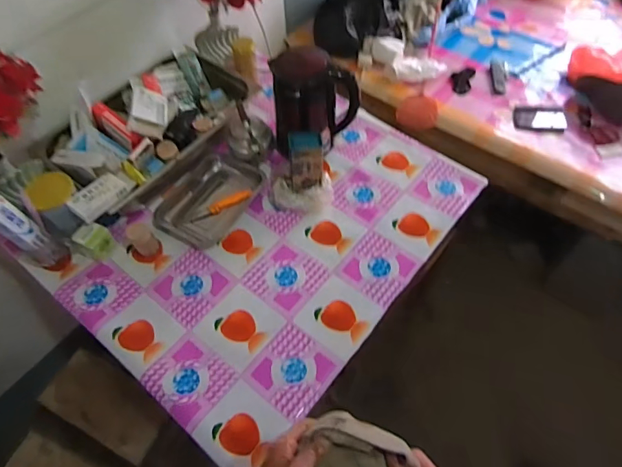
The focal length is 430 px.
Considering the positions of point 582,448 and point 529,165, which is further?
point 582,448

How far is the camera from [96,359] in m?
1.180

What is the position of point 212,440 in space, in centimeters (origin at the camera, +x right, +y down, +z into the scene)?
(-17.9, 37.6, 78.6)

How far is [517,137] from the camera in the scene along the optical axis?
1.434 metres

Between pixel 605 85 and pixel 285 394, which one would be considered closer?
pixel 285 394

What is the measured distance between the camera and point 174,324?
3.008 feet

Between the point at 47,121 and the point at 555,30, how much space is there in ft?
6.343

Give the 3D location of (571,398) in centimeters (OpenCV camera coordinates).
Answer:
(103.5, 65.7, 172.4)

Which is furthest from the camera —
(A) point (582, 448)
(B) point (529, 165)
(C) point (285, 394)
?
(A) point (582, 448)

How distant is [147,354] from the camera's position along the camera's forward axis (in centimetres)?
88.3

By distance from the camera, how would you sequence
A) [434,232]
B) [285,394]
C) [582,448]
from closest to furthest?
[285,394], [434,232], [582,448]

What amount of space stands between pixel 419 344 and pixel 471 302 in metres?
0.275

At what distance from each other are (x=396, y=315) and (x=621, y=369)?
877 mm

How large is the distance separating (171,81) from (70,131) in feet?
1.021

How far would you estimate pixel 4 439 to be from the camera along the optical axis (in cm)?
144.2

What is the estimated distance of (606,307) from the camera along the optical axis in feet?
5.359

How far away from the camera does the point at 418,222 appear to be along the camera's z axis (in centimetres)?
103.5

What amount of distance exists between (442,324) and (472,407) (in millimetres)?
343

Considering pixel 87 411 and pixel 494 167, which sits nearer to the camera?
pixel 87 411

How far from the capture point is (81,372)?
3.803 ft

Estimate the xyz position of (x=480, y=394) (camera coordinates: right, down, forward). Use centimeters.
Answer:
(67.5, 64.2, 172.4)

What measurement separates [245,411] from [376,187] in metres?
0.610

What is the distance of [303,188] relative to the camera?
1024mm
